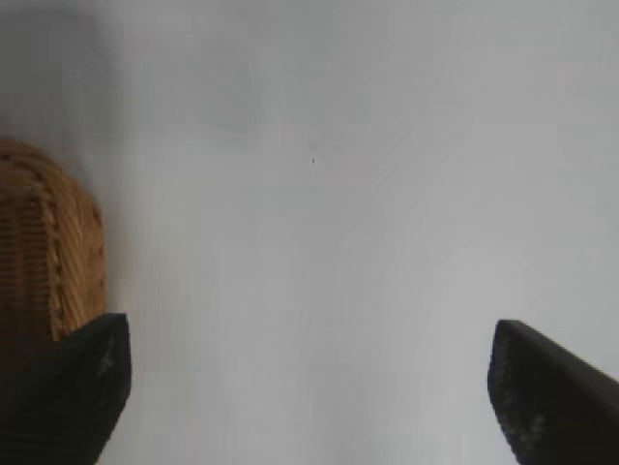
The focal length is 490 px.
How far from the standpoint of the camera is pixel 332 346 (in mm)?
329

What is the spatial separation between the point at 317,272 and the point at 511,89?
0.170 meters

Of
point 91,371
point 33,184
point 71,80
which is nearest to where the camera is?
point 91,371

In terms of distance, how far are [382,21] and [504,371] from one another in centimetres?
25.5

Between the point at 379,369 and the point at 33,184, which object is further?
the point at 379,369

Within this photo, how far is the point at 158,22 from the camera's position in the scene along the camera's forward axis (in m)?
0.312

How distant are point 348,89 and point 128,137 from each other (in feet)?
0.470

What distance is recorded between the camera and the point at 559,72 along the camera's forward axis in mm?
317

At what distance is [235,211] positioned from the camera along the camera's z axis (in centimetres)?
32.2

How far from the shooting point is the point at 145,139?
0.317 m

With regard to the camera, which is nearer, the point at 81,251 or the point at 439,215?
the point at 81,251

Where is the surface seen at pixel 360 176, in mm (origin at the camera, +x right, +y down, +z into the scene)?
(31, -29, 321)

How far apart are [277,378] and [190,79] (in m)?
0.202

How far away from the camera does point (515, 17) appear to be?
1.031 feet

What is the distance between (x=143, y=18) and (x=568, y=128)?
27.7cm

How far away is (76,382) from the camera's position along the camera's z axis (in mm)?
95

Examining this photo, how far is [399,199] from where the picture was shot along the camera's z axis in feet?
1.057

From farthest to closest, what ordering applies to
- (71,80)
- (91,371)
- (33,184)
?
(71,80)
(33,184)
(91,371)

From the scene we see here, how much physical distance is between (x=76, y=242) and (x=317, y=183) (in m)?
0.148

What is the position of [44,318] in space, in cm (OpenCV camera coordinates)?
(-17.1, 6.2, 32.1)

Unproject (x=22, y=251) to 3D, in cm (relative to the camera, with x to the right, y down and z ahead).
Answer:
(-18.4, 1.9, 31.7)

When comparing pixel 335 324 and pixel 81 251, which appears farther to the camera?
pixel 335 324

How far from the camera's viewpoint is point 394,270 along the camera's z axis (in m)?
0.326
